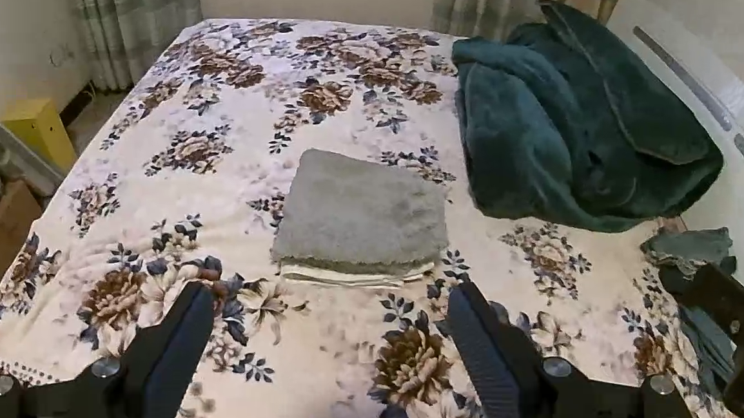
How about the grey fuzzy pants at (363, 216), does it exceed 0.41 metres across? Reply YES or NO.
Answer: NO
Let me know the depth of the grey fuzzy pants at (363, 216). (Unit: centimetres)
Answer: Its depth is about 68.1 centimetres.
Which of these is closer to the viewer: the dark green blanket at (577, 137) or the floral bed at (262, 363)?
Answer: Should be the floral bed.
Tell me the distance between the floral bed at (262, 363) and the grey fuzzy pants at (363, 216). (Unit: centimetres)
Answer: Best guess: 30.7 centimetres.
